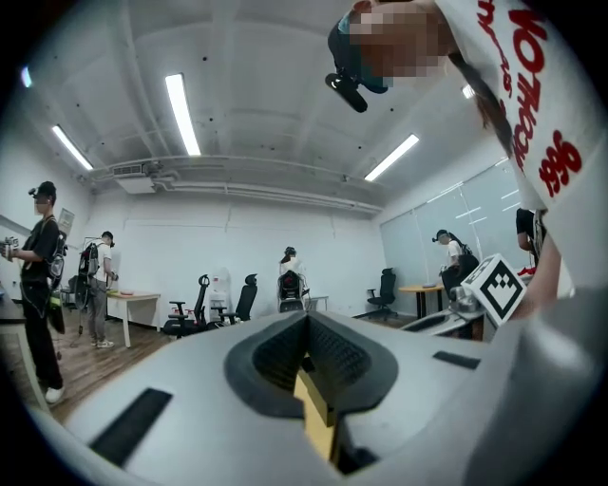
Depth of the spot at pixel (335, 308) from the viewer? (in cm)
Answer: 281.6 cm
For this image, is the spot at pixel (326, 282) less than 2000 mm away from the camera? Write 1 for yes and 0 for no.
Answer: 0
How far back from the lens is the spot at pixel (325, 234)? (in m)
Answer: 3.159 m
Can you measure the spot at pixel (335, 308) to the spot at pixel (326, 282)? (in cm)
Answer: 59.5 cm
